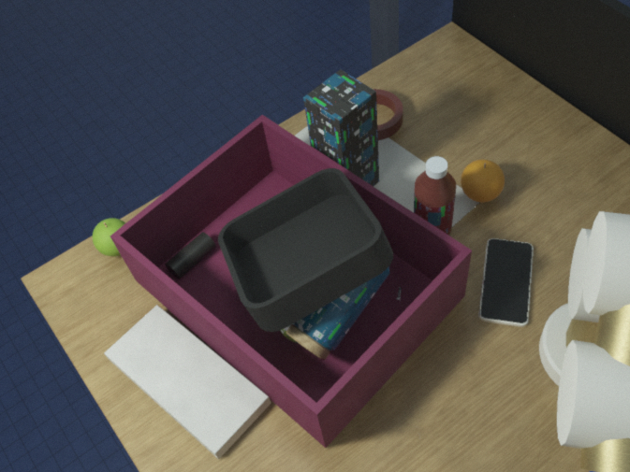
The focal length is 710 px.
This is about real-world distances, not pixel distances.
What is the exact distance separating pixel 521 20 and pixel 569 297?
1.971 ft

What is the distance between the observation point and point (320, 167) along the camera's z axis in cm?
106.8

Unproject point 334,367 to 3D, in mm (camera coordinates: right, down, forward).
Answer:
(27, 183, 983)

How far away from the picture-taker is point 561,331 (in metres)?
0.948

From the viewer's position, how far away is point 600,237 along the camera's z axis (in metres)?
0.705

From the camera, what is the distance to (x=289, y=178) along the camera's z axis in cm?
117.6

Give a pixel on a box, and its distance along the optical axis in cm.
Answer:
[345, 124], 99.9 cm

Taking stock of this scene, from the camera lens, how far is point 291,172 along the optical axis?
115.4 centimetres

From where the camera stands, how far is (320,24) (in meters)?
2.873

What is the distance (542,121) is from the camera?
3.988ft

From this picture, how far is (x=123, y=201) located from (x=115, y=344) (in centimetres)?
148.8

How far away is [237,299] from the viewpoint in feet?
3.485

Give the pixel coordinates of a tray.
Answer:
[303,249]

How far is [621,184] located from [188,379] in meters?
0.733

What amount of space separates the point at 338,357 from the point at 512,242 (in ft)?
1.054

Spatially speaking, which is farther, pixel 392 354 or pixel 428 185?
pixel 428 185

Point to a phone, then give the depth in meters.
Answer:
(506, 282), 1.031 meters

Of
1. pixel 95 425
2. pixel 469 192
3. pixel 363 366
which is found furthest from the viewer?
pixel 95 425

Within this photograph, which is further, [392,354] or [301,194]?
[301,194]

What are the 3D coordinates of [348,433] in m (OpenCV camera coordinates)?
(0.044, 0.261, 0.932)
